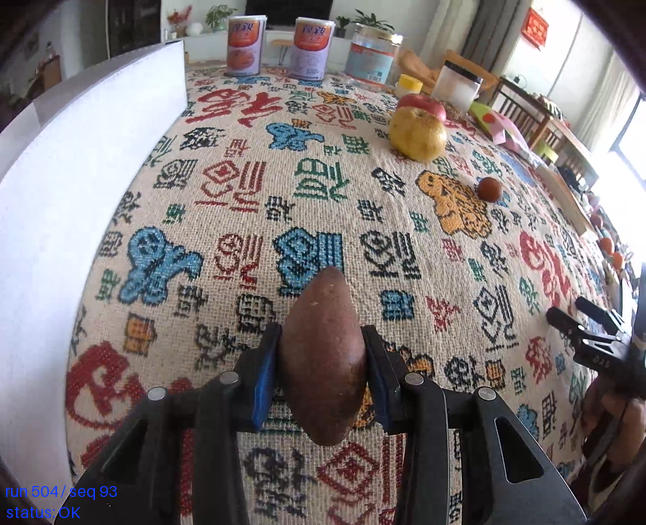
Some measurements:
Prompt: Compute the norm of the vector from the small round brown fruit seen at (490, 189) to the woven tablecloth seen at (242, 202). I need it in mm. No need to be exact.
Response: 252

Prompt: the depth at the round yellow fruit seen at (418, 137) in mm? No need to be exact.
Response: 208

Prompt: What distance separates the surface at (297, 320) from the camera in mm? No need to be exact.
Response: 103

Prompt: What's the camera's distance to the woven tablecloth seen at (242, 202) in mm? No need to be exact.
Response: 167

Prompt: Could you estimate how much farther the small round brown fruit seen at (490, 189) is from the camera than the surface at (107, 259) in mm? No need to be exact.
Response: 95

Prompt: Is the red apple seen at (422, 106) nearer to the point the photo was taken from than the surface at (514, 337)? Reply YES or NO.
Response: NO

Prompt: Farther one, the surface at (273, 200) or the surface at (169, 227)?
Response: surface at (273, 200)

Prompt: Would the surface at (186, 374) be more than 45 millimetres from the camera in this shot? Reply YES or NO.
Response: YES

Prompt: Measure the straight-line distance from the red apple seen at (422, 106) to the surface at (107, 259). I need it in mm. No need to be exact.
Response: 345

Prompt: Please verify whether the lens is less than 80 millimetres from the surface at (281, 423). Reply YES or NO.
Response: NO

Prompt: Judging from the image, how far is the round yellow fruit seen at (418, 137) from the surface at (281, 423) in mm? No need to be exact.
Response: 256

